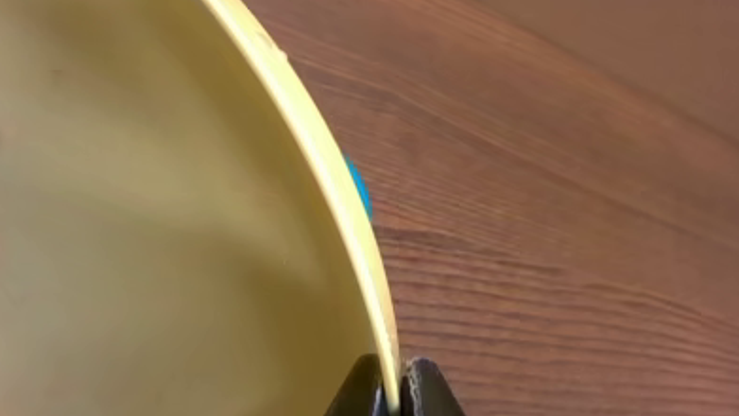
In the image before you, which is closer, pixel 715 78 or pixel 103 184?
pixel 103 184

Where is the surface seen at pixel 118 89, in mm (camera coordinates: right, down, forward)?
(-47, -22, 116)

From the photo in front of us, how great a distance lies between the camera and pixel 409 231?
0.379 metres

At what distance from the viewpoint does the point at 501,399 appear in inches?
14.26

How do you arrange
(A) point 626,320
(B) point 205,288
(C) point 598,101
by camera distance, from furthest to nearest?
(C) point 598,101 → (A) point 626,320 → (B) point 205,288

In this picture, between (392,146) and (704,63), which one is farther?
(704,63)

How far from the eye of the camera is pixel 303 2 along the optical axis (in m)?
0.414

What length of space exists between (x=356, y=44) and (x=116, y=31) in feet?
1.077

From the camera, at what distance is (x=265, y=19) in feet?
1.276

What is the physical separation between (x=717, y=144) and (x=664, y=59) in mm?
146

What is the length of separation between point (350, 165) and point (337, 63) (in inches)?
3.53

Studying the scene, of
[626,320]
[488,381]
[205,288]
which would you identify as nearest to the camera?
[205,288]

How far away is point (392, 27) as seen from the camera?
45.2 cm

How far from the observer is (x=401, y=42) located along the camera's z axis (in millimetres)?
451

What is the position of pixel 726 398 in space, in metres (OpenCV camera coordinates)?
(0.281, 0.149, 0.478)

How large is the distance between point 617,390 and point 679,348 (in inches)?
3.68

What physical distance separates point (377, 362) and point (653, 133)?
0.588 meters

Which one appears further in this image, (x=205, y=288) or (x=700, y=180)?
(x=700, y=180)

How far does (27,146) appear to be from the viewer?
0.129 meters

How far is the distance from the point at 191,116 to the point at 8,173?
50 mm

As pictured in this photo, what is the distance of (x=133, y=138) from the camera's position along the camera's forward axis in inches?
4.71

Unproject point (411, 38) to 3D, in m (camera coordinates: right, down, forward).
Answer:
(0.032, -0.129, 0.459)

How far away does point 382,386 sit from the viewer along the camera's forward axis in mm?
83
